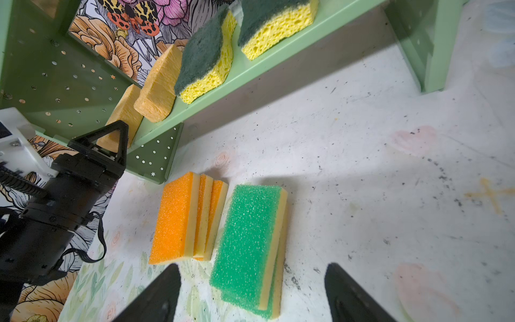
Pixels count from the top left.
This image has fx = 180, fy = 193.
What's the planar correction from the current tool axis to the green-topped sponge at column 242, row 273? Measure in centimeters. left: 0.9; down: 8.5
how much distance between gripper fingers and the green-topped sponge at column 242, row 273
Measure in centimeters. 10.5
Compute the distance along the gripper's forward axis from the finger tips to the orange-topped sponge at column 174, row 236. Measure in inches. 4.6
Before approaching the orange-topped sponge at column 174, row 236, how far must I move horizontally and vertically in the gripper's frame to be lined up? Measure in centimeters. left: 10.1; down: 9.3
